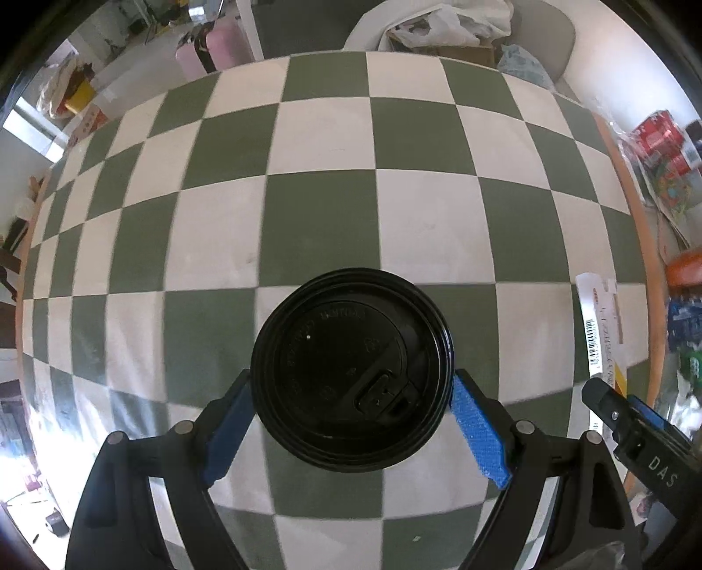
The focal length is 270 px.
Let me know the depth of the black plastic lid @ (351, 368).
95 mm or so.
how far away is the black plastic lid @ (351, 368) from the round table @ (324, 145)
209 mm
Which is the far one, the surface at (298, 475) or the round table @ (324, 145)?
The round table @ (324, 145), I'd say.
